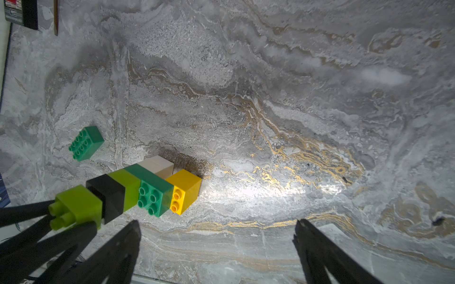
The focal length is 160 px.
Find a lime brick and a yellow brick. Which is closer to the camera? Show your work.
Lime brick: pixel (76, 207), depth ≈ 13.8 cm
Yellow brick: pixel (185, 181), depth ≈ 20.2 cm
Depths: 13.8 < 20.2
Closer: lime brick
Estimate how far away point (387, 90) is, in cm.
13.6
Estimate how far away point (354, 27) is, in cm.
13.8
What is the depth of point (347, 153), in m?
0.154
